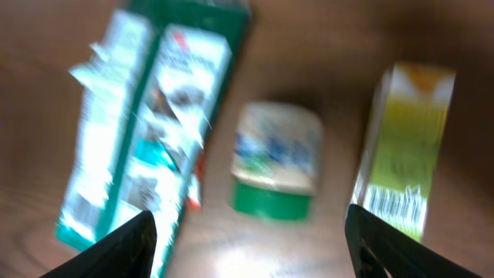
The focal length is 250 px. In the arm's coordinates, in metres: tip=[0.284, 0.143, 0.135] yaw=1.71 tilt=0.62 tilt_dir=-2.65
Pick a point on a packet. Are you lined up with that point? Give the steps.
Packet: pixel (162, 97)
Where the gripper would land if it went straight down: (272, 206)
Gap right in the image ~ -0.105 m
Gap up in the image ~ 0.091 m
Image right, in the arm's axes = (cos(yaw), sin(yaw)) = (cos(1.71), sin(1.71)) = (-0.139, 0.990)
Image up, in the arm's axes = (-sin(yaw), cos(yaw)) = (-0.990, -0.139)
Move = gap right * image right + gap up * image up = -0.105 * (-0.139, 0.990) + 0.091 * (-0.990, -0.139) = (-0.075, -0.117) m
Goal = tip + move = (0.284, 0.143) + (-0.075, -0.117) = (0.209, 0.026) m
Distance to move = sqrt((-0.075)**2 + (-0.117)**2) = 0.139 m
Lined up (within 0.02 m)? 0.139 >= 0.02, so no
